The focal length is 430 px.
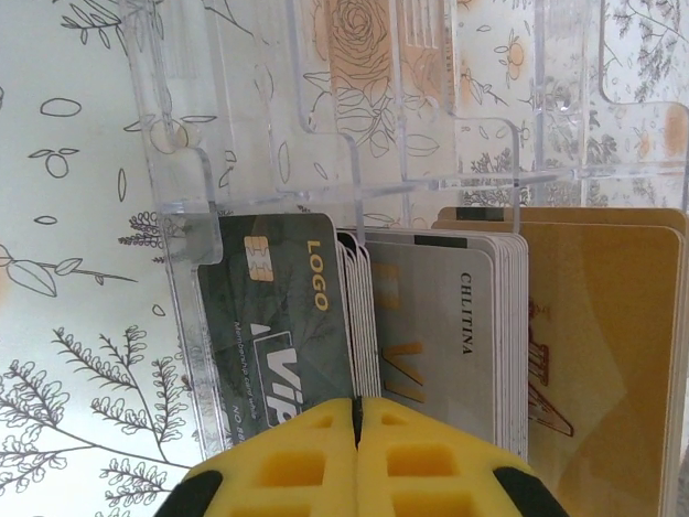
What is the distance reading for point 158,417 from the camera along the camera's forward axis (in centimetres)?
12.7

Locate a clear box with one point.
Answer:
(325,125)

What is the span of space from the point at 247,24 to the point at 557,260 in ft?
0.354

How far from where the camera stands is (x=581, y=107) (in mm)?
233

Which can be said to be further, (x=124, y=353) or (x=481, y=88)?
(x=481, y=88)

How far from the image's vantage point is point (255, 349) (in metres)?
0.111

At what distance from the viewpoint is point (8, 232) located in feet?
0.333

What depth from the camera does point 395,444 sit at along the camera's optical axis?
7.1 cm

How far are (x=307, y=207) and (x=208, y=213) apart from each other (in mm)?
36

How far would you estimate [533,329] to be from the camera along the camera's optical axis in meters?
0.100

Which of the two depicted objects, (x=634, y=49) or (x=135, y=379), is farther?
(x=634, y=49)

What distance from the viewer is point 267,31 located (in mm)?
130

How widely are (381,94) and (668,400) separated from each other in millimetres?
126

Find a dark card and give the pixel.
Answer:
[287, 312]

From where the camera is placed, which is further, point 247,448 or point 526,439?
point 526,439

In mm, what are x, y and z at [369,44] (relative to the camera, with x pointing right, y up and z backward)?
(9, 76, -151)

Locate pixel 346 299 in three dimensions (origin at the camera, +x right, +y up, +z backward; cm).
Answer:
(0.0, -0.8, -8.8)

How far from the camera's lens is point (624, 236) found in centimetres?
8.2

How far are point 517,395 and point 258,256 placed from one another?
0.065 meters
